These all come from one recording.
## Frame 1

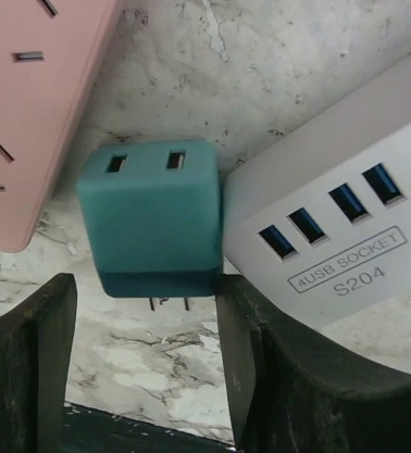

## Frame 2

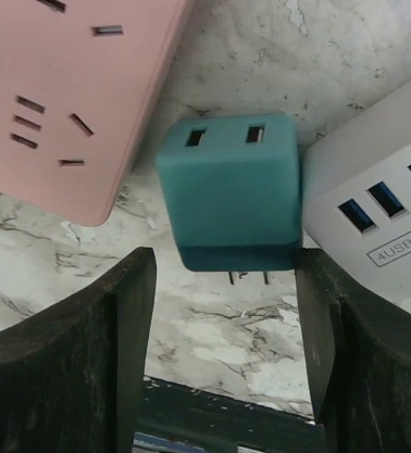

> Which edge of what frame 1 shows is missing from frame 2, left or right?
Right
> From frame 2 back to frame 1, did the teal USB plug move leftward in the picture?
Yes
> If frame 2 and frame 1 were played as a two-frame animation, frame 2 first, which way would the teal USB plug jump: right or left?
Left
